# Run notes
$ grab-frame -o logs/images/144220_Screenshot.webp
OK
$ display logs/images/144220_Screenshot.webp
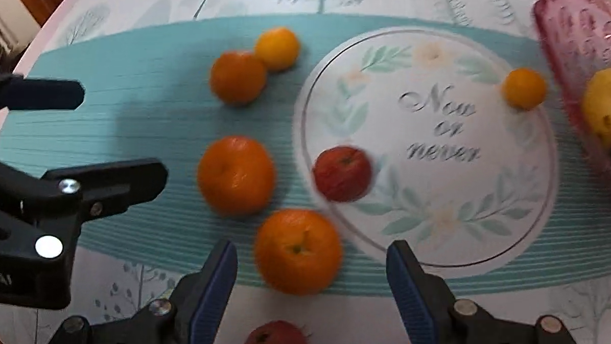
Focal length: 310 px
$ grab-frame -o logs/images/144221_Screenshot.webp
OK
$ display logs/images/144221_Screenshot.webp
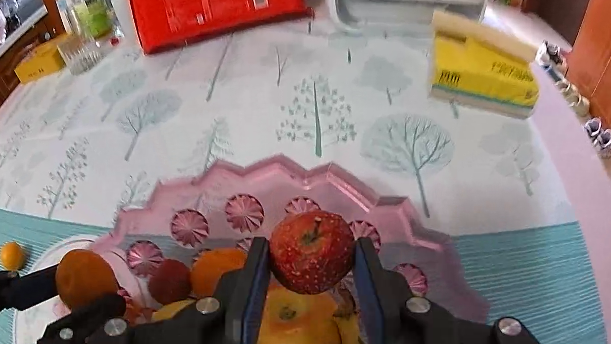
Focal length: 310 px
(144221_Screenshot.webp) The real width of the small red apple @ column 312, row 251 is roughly 0.03 m.
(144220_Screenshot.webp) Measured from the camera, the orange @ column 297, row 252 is 0.14 m away.
